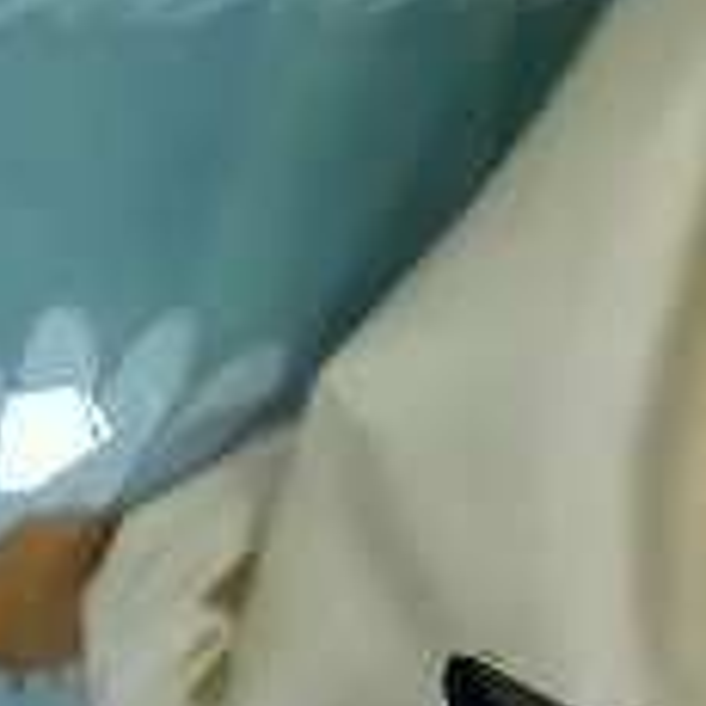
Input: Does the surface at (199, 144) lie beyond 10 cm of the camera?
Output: Yes
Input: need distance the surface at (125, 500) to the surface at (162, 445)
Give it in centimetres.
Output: It comes to 1.2 cm.
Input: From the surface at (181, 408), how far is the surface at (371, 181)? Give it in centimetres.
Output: Best guess: 5.2 cm.
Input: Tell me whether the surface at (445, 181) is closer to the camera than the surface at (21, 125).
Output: No
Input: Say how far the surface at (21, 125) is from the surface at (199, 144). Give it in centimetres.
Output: 3.2 cm
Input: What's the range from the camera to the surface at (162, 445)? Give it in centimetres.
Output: Roughly 26.1 cm from the viewpoint.
